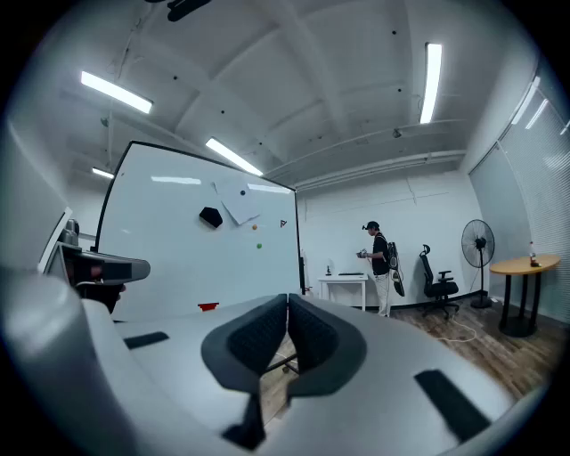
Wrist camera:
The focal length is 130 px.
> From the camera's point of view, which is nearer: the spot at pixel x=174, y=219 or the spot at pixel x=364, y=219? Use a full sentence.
Of the spot at pixel x=364, y=219 and the spot at pixel x=174, y=219, the one nearer the lens is the spot at pixel x=174, y=219.
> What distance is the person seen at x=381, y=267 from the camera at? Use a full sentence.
The distance from the camera to the person seen at x=381, y=267 comes out to 1.85m.
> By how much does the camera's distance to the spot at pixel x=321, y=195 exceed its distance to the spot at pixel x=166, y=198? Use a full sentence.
Measured from the camera, the spot at pixel x=321, y=195 sits behind the spot at pixel x=166, y=198 by 2.79m.
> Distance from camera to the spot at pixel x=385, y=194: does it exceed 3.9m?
no
